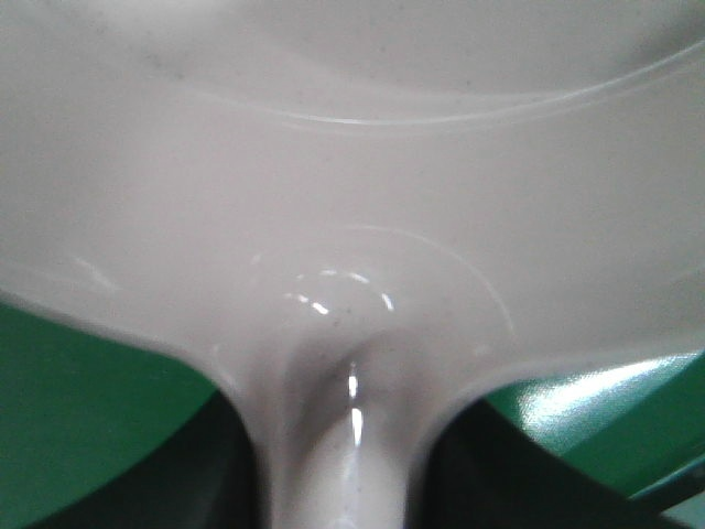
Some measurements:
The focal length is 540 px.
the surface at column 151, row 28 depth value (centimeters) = 11.0
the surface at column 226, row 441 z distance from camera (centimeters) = 7.9
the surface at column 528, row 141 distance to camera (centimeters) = 11.6
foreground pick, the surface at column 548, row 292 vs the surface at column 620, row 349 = surface at column 548, row 292
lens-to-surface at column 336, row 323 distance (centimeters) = 10.6
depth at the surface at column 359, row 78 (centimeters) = 11.3
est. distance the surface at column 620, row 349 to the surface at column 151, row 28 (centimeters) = 14.0
